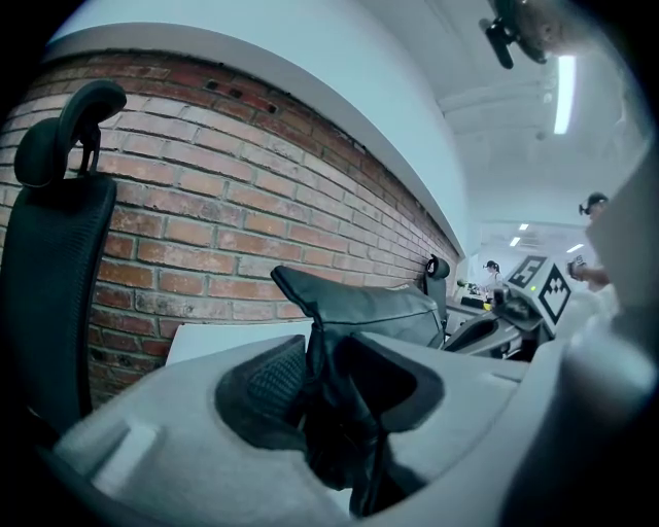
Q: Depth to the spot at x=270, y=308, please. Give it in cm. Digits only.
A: 41.7
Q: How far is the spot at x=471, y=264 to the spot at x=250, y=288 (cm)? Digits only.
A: 303.8
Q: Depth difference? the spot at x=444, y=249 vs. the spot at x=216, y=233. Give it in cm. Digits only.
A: 116.3
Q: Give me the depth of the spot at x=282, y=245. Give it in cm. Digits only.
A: 42.1
